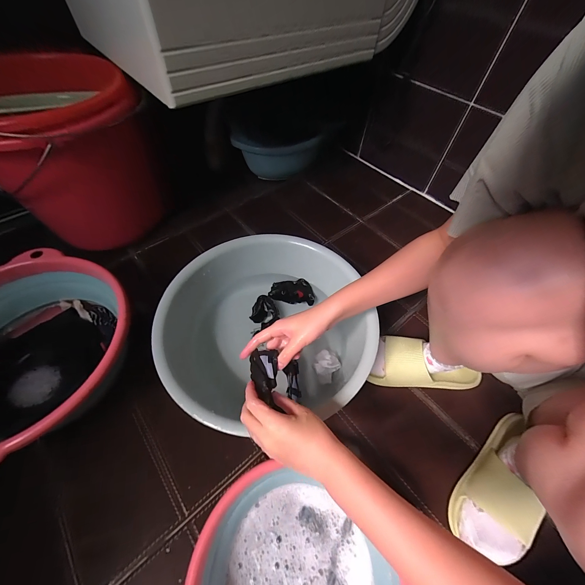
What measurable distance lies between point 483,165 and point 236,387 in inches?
20.80

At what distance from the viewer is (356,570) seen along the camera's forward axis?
369 millimetres

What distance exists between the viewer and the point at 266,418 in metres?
0.299

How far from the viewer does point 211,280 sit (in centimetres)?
56.3

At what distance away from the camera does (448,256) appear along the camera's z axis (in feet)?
0.840

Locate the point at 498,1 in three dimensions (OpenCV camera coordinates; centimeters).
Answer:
(52.2, -73.8, 66.3)

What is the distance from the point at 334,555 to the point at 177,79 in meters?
0.766

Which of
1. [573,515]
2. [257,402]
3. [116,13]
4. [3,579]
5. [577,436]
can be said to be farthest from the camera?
[116,13]

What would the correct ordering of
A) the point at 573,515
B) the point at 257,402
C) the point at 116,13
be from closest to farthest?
the point at 573,515 < the point at 257,402 < the point at 116,13

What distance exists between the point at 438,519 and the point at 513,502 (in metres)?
0.115

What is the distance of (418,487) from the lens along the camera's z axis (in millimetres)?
461

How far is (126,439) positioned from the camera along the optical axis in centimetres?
49.0

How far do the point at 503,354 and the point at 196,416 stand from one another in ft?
1.238

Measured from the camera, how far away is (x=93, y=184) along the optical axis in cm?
62.1

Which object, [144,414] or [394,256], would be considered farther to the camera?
[144,414]

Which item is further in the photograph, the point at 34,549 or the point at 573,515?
the point at 34,549

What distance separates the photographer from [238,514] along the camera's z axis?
1.249 ft

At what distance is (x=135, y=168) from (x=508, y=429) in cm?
102.3

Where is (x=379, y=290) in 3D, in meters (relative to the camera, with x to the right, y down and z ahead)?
(0.125, -0.002, 0.374)

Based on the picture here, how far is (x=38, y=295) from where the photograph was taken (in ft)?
1.801

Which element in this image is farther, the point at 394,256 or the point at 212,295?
the point at 212,295

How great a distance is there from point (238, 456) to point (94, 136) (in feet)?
2.121

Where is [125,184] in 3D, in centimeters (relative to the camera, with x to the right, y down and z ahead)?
(-44.8, -29.1, 70.0)
